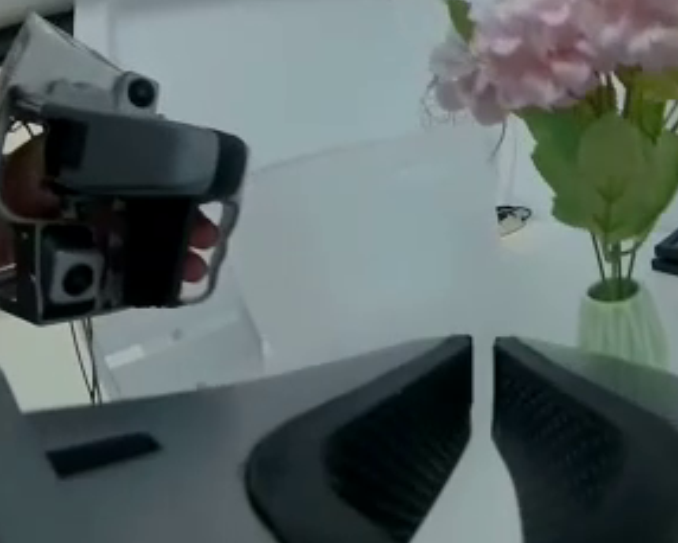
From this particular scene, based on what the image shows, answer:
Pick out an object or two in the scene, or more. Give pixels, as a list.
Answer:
- pale green vase (617, 323)

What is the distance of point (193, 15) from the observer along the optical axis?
983 mm

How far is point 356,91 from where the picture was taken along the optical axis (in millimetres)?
1120

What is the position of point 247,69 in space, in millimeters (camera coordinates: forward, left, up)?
(1053, 322, 599)

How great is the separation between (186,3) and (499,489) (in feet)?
4.448

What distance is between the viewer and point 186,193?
0.450 ft

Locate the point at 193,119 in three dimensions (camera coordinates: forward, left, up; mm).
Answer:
(1061, 463, 424)

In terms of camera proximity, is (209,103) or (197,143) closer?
(197,143)

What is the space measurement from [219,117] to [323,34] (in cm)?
43.2

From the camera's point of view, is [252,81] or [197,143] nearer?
[197,143]

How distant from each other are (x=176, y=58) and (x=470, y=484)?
4.078 ft

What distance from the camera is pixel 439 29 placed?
82.2 centimetres

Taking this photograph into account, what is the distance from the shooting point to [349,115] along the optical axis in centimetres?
113.7

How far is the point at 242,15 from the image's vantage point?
1008 mm

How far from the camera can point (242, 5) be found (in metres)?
0.999

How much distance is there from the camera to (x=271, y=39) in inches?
40.90

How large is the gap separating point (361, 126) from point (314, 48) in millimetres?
308

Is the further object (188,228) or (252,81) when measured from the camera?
(252,81)
